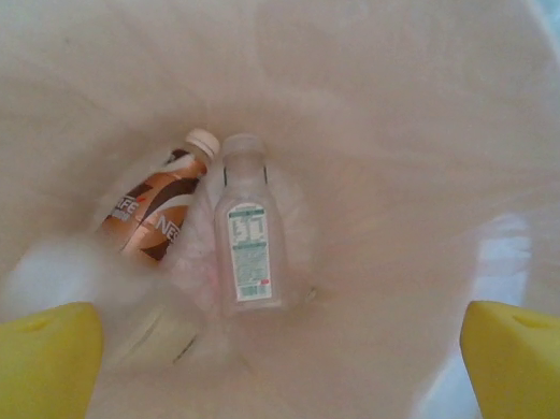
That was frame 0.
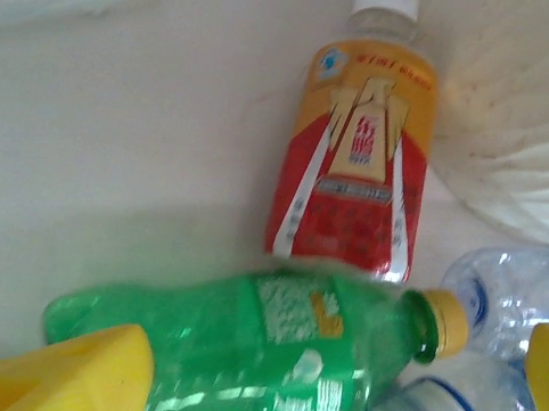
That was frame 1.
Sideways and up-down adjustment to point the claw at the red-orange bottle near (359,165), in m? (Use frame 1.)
0.008 m to the right, then 0.005 m up

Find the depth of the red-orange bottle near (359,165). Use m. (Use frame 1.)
about 0.167 m

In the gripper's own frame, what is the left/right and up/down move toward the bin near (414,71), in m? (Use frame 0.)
0.065 m to the right, then 0.025 m up

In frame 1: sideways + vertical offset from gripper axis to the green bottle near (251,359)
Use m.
0.028 m to the left, then 0.043 m down

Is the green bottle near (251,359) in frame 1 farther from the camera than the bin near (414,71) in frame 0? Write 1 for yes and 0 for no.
0

